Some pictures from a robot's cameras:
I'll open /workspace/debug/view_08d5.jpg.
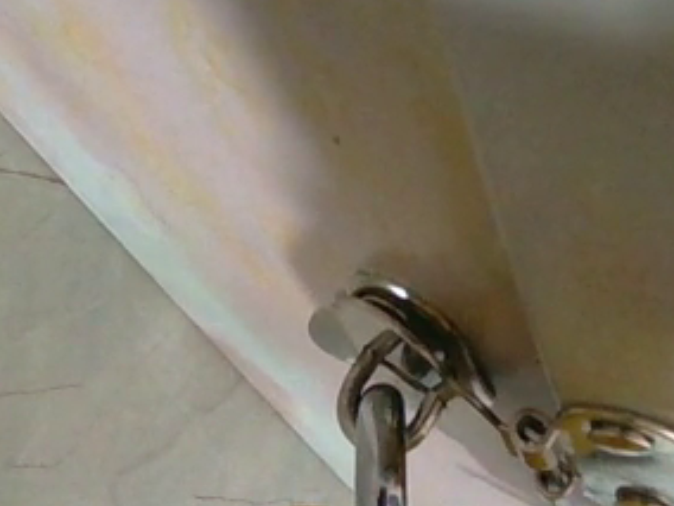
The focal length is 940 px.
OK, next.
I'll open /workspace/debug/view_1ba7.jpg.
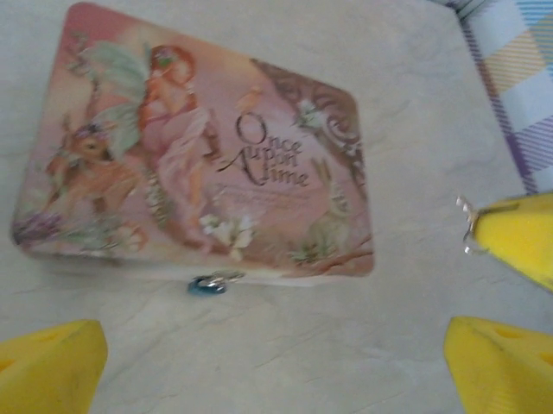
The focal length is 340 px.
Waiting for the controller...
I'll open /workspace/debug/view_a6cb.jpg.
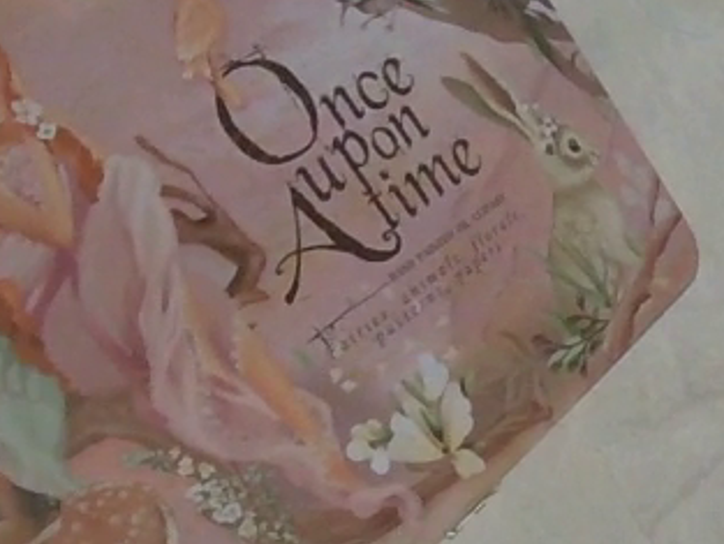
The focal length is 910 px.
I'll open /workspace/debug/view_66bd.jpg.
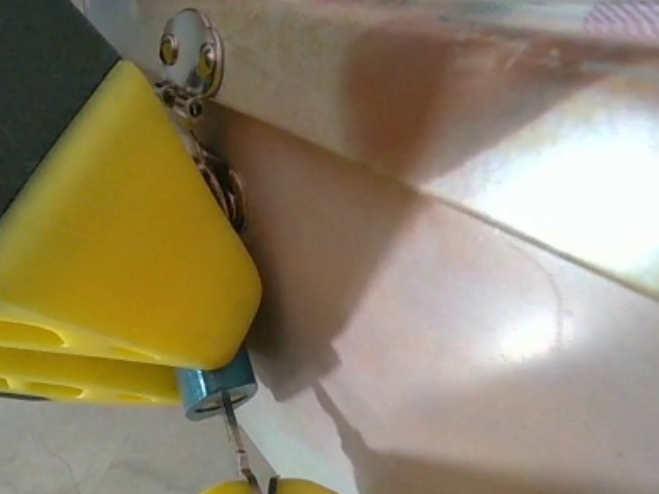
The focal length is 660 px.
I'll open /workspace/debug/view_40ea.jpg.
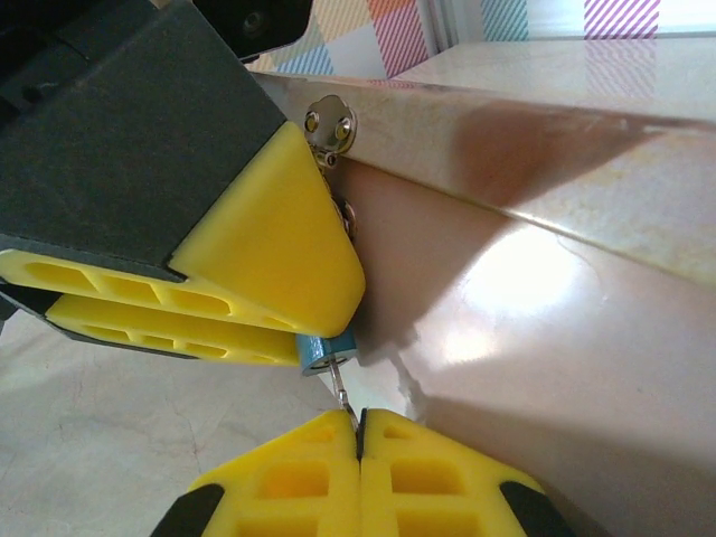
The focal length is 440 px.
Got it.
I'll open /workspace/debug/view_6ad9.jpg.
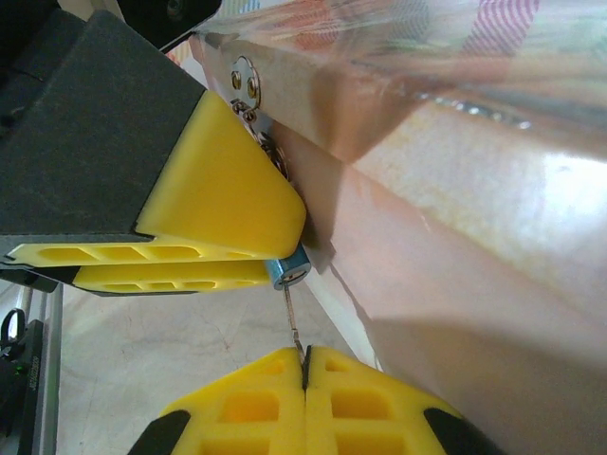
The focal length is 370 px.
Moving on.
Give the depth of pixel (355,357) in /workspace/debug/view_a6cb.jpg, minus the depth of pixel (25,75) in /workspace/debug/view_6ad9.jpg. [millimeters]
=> 142
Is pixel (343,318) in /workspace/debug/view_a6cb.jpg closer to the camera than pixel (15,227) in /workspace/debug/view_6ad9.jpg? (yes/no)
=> no
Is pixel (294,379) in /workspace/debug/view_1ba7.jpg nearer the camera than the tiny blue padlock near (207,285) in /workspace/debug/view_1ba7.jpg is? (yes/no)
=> no
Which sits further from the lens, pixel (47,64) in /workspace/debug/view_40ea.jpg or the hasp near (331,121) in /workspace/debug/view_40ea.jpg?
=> hasp near (331,121) in /workspace/debug/view_40ea.jpg
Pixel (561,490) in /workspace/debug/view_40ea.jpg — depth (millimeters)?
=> 68
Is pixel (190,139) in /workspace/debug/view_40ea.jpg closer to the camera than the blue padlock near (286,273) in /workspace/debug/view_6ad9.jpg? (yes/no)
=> yes
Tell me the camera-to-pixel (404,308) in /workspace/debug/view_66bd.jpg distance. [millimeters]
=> 70
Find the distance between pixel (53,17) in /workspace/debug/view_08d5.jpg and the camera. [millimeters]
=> 82
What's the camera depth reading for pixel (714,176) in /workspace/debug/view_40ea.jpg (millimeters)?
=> 49
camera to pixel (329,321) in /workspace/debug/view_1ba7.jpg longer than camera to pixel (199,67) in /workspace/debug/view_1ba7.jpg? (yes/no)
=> yes
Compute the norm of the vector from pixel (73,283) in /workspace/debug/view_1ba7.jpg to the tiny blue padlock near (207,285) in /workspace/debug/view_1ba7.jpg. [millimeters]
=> 100
